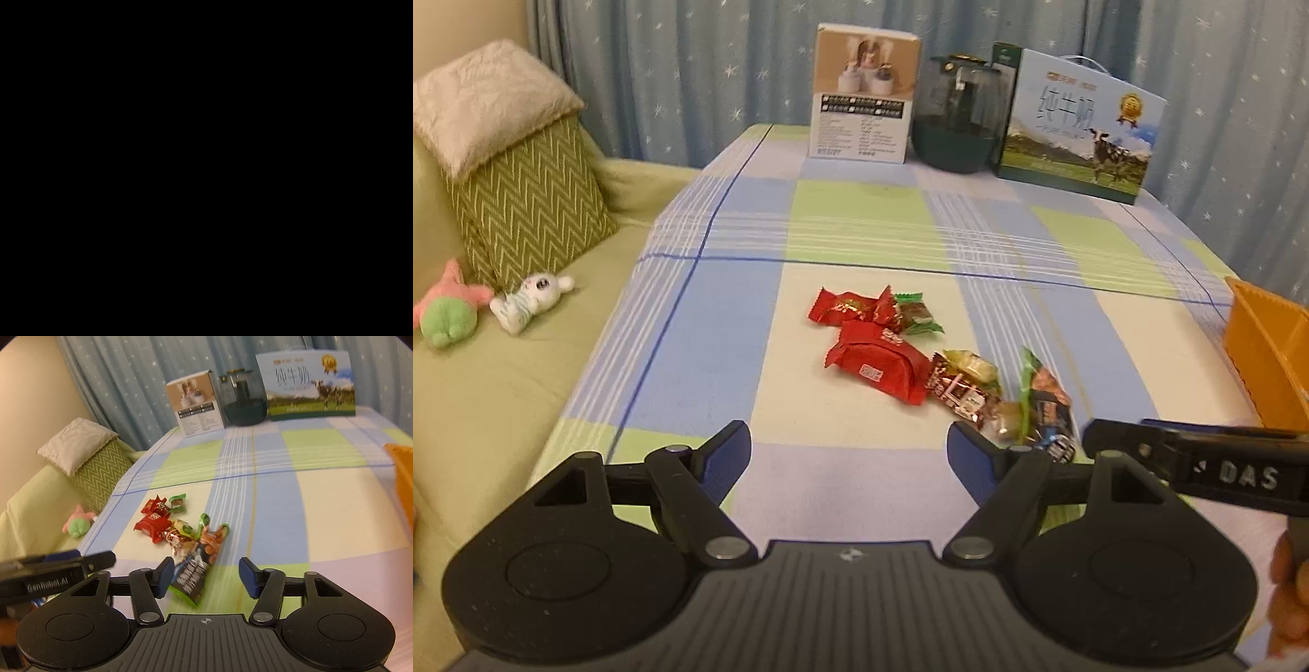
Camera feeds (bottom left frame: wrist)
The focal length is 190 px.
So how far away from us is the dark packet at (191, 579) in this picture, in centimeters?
Close to 19.6cm.
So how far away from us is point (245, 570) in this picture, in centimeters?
Close to 11.5cm.
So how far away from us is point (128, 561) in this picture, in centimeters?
Close to 27.5cm.
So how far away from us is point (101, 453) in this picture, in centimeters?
Close to 104.8cm.
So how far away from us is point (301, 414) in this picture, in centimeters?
Close to 44.5cm.
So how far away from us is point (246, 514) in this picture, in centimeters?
Close to 26.9cm.
